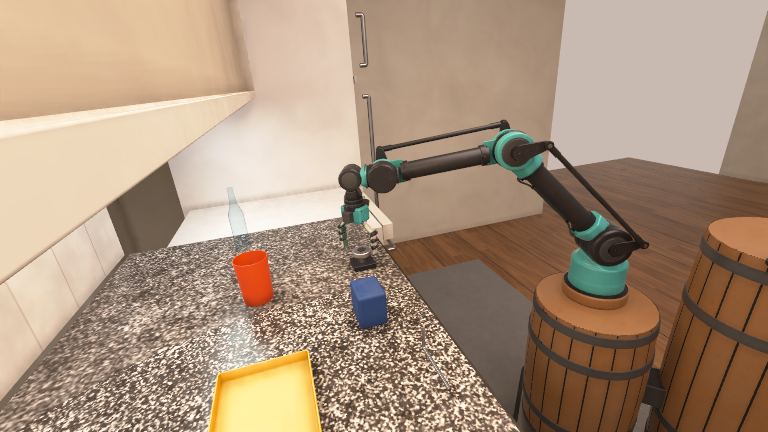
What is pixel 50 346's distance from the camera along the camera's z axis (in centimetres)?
161.5

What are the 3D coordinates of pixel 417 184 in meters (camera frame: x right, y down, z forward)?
(0.315, -0.296, 3.224)

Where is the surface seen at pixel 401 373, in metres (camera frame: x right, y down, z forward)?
(0.035, 0.317, 0.692)

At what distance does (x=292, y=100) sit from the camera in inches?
77.59

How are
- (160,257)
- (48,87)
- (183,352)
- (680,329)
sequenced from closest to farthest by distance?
(48,87)
(183,352)
(680,329)
(160,257)

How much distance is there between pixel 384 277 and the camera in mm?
1033

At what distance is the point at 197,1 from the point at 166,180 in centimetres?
227.8

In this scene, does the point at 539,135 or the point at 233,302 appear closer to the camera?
the point at 233,302

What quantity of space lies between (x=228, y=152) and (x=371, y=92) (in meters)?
1.33

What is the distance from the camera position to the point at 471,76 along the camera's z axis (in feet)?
9.96

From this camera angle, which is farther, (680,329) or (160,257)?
(160,257)

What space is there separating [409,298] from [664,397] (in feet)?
3.10

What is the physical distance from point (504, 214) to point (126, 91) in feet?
12.18

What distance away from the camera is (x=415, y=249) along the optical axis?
10.536 ft

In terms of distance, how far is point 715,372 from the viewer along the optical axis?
3.093 ft

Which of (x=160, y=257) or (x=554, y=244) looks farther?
(x=554, y=244)

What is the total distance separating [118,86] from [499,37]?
3.34 m

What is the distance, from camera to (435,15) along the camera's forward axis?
2.77 metres

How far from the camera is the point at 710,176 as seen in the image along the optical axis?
4628 mm

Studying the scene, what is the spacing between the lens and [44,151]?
91mm

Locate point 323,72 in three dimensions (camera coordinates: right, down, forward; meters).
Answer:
(-0.347, -0.824, 1.972)

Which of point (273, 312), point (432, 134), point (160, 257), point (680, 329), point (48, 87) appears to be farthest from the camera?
point (432, 134)

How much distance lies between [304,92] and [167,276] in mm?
1270
